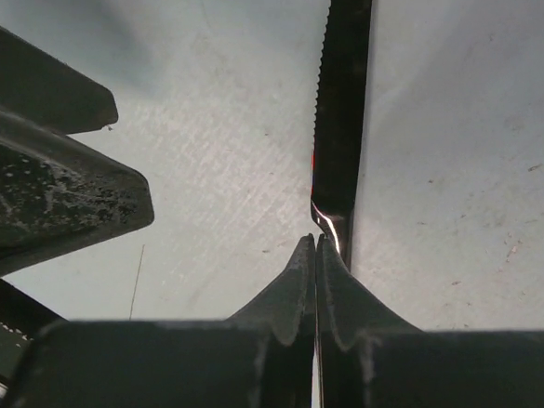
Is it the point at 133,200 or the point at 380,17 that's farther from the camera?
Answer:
the point at 380,17
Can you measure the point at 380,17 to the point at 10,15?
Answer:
roughly 6 inches
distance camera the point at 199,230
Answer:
roughly 8 inches
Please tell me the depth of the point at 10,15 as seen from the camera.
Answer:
roughly 7 inches
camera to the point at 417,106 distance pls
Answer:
roughly 6 inches
